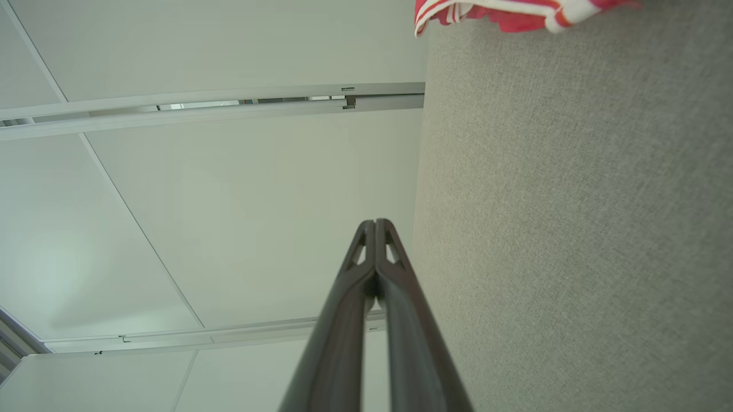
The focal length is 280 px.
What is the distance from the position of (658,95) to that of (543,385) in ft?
0.698

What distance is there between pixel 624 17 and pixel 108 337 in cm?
181.1

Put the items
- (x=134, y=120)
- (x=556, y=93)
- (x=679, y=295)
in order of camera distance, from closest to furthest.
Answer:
(x=679, y=295)
(x=556, y=93)
(x=134, y=120)

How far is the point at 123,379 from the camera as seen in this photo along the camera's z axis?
1.041 metres

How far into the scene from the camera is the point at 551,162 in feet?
0.602

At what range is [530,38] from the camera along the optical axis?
189 millimetres

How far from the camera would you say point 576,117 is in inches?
6.35

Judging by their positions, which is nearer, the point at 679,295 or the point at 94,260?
the point at 679,295

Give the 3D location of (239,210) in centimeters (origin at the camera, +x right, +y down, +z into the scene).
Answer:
(-43.5, 1.6, 96.8)

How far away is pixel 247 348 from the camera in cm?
118.1

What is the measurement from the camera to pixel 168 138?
0.811m

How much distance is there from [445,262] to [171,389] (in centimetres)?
119.2

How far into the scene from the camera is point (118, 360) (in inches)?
44.38

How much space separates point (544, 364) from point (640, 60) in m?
0.206

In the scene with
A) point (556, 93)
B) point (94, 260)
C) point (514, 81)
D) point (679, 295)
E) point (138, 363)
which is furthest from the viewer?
point (138, 363)

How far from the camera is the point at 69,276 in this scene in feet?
3.374

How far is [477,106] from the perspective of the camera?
0.267m

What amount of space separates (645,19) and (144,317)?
1.618 metres

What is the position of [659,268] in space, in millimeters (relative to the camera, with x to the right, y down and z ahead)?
(140, 29, 129)

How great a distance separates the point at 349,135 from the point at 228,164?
386mm

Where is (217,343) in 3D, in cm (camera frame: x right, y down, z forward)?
(-65.1, 60.2, 122.5)

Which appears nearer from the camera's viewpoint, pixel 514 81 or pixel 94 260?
pixel 514 81
